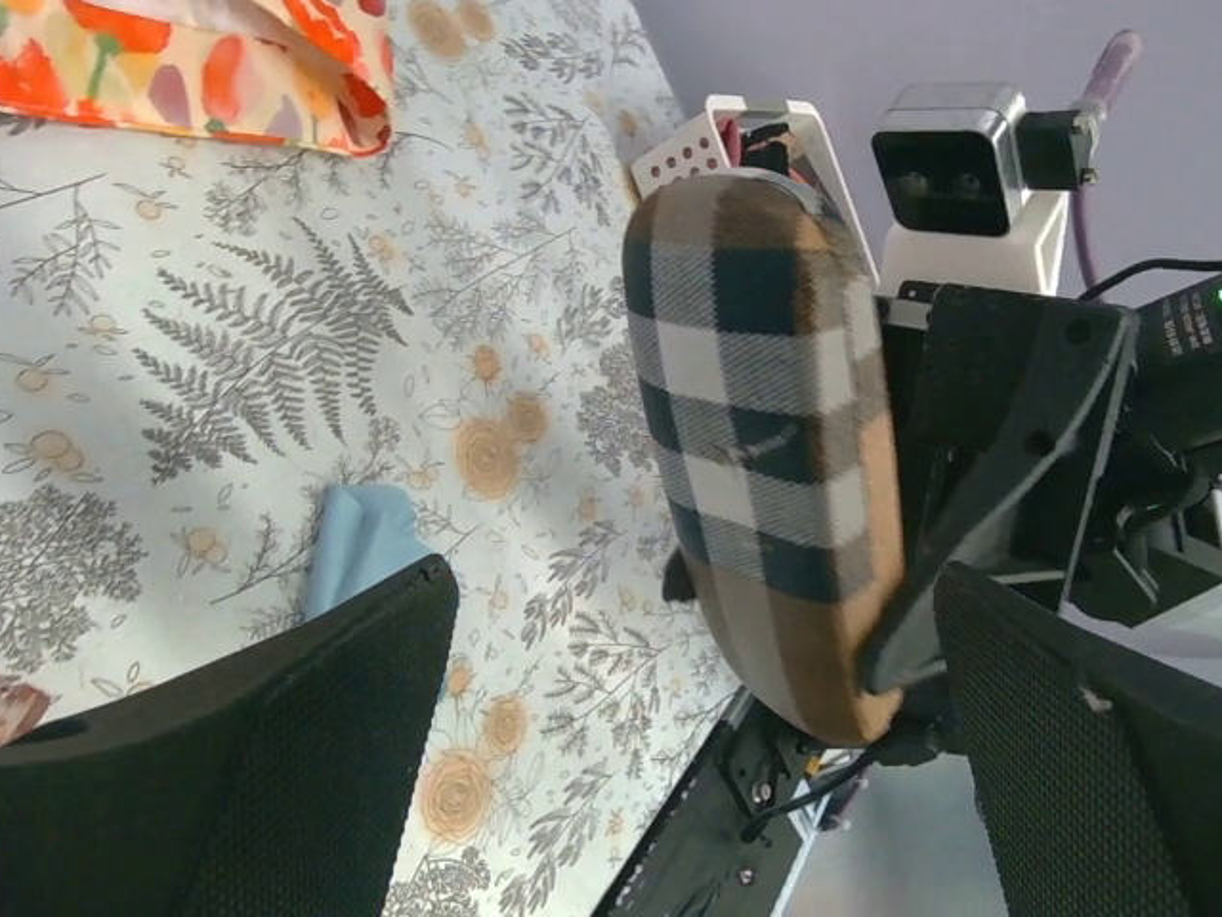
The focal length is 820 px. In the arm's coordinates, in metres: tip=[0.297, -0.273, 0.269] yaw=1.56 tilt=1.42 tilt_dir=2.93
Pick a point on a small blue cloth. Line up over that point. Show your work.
Small blue cloth: at (369, 545)
Going straight down, the gripper lands at: (130, 706)
Offset right in the picture ~ 0.074 m
Offset up in the picture ~ 0.081 m
Picture right, in the arm's axes = (cos(yaw), sin(yaw)) = (cos(1.56), sin(1.56)) = (0.011, 1.000)
Picture up, in the arm's axes = (-sin(yaw), cos(yaw)) = (-1.000, 0.011)
Move = offset right * picture right + offset up * picture up = 0.074 * (0.011, 1.000) + 0.081 * (-1.000, 0.011) = (-0.080, 0.075) m
New position = tip + move = (0.297, -0.273) + (-0.080, 0.075) = (0.217, -0.198) m
Distance to move = sqrt((-0.080)**2 + 0.075**2) = 0.110 m
Lined up already (within 0.02 m)? 0.110 >= 0.02, so no
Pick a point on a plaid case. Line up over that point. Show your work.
Plaid case: at (753, 316)
Going straight down, the gripper lands at: (130, 706)
Offset right in the picture ~ 0.001 m
Offset up in the picture ~ 0.051 m
Picture right, in the arm's axes = (cos(yaw), sin(yaw)) = (cos(1.56), sin(1.56)) = (0.011, 1.000)
Picture up, in the arm's axes = (-sin(yaw), cos(yaw)) = (-1.000, 0.011)
Move = offset right * picture right + offset up * picture up = 0.001 * (0.011, 1.000) + 0.051 * (-1.000, 0.011) = (-0.051, 0.002) m
New position = tip + move = (0.297, -0.273) + (-0.051, 0.002) = (0.246, -0.271) m
Distance to move = sqrt((-0.051)**2 + 0.002**2) = 0.051 m
Lined up already (within 0.02 m)? 0.051 >= 0.02, so no
